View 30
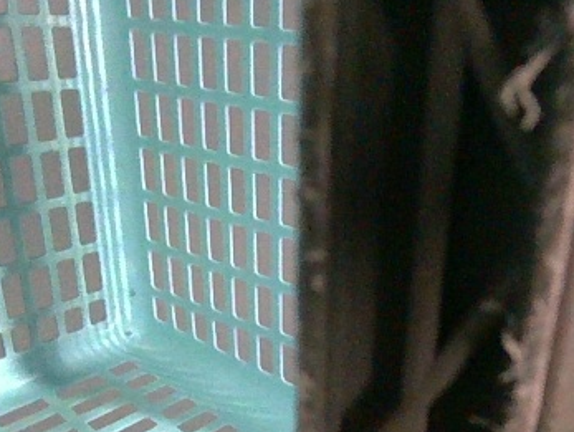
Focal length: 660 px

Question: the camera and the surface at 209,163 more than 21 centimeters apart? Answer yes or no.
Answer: yes

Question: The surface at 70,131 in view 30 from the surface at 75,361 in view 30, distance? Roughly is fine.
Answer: 12 centimeters

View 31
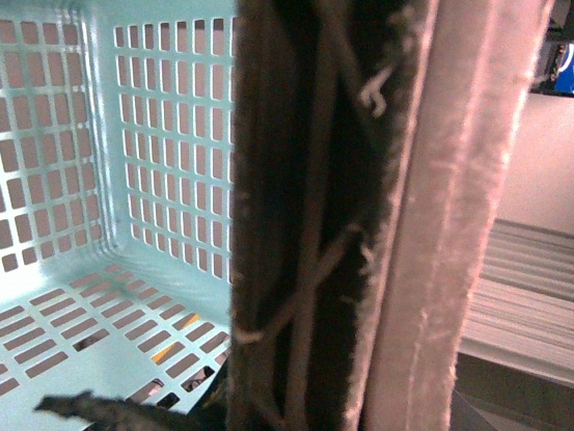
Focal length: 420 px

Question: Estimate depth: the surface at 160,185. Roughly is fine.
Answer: 31 centimeters

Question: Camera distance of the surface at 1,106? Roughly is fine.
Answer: 26 centimeters

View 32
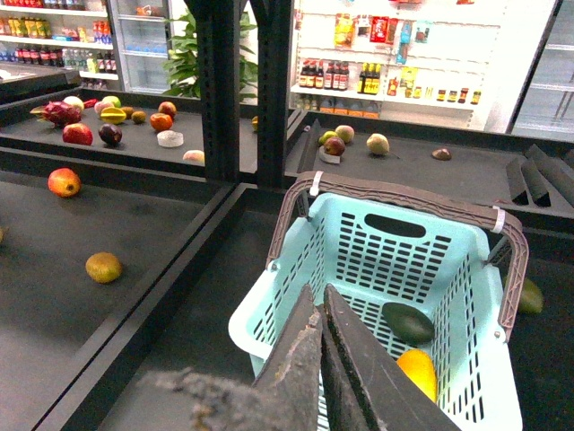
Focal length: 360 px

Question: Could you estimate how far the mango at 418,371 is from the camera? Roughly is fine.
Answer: 49 centimeters

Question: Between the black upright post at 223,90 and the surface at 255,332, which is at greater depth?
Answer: the black upright post at 223,90

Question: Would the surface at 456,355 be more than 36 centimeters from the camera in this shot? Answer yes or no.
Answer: yes

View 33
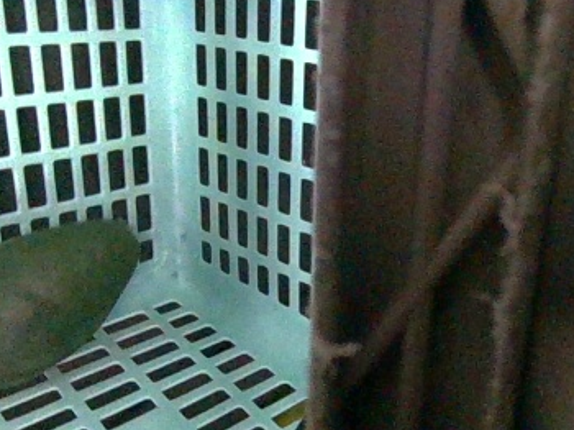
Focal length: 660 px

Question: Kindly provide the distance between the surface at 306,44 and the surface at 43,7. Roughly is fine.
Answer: 12 centimeters

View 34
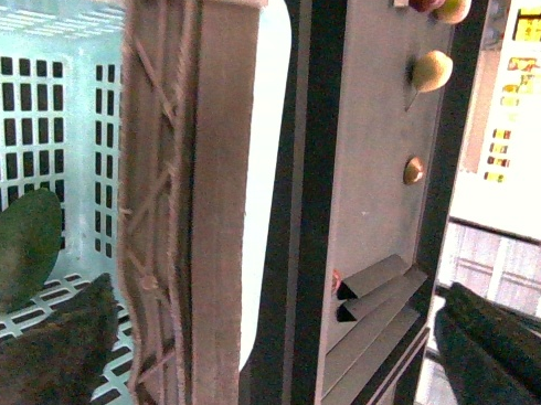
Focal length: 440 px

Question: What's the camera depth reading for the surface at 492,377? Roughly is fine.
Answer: 9 centimeters

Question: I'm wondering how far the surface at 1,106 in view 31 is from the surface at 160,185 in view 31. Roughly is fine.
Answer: 11 centimeters

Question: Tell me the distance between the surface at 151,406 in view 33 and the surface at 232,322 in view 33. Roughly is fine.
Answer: 7 centimeters

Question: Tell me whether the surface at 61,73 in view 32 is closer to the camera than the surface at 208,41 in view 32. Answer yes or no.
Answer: no

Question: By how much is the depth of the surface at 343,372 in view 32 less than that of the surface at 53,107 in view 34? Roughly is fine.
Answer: 28 centimeters

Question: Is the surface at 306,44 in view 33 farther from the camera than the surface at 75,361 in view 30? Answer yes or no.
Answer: no

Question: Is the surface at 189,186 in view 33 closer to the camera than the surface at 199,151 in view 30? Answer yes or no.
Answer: no

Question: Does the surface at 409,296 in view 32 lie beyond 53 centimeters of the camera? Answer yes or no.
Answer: yes

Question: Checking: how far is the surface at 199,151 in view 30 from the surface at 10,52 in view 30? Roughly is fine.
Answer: 9 centimeters

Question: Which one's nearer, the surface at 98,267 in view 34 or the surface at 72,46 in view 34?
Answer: the surface at 72,46 in view 34

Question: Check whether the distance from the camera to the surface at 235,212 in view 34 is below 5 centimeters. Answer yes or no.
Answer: no

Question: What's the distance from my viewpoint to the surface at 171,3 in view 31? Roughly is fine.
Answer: 24 centimeters

